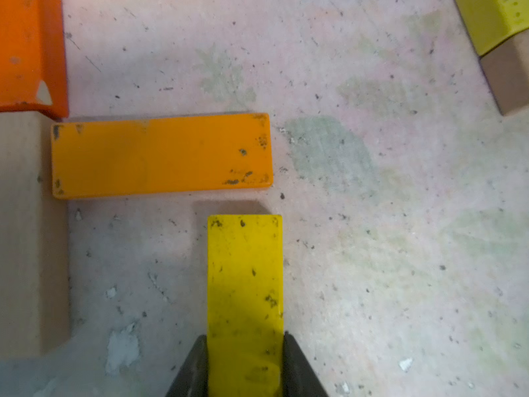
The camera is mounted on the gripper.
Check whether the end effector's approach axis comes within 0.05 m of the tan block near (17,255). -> Nope
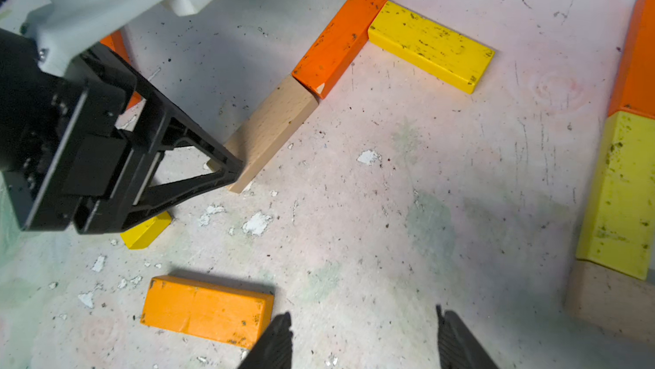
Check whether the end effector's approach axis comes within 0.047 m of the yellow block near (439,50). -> Nope
